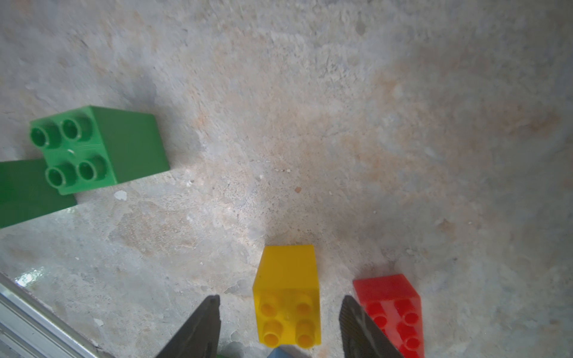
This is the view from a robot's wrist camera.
If the image were mistakenly rotated a full 360 degrees, which side of centre would the red brick @ (390, 309) land on, left or right? right
Would pushing the red brick @ (390, 309) away from the yellow brick @ (286, 294) send it rightward in this image? yes
